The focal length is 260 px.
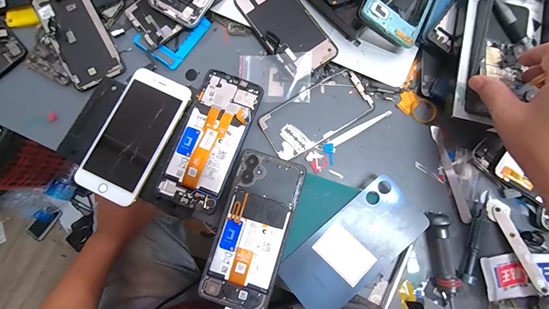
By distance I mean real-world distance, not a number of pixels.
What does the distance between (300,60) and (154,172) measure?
0.226 meters

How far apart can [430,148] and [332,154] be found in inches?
4.81

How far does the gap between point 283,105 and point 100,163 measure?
229mm

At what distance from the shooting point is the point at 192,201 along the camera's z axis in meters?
0.297

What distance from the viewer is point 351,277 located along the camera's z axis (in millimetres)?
282

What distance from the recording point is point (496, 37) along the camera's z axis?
0.997 feet

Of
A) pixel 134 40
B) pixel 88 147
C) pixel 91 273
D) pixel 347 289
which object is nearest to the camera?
pixel 347 289

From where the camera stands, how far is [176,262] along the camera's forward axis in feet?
1.770

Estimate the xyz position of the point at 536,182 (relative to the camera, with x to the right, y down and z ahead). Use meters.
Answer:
(0.209, 0.022, 0.207)

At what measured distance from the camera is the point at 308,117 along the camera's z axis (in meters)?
0.332

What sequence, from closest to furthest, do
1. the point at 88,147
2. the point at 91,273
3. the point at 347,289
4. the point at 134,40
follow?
the point at 347,289, the point at 88,147, the point at 134,40, the point at 91,273

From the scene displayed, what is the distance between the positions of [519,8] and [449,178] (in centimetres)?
22.2

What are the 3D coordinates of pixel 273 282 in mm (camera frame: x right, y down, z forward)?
(-2, 137, 278)

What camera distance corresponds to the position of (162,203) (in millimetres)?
304

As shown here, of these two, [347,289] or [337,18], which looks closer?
[347,289]

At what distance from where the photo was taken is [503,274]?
11.38 inches

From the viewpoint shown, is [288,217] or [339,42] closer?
[288,217]

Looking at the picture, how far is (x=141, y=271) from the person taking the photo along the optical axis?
49.4cm

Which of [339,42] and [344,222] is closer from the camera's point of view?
[344,222]

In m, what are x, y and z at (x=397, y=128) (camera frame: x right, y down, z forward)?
(0.154, -0.032, 0.327)

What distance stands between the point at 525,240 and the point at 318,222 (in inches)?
9.29

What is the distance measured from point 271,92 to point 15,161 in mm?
913

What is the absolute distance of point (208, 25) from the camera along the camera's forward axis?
1.153 ft
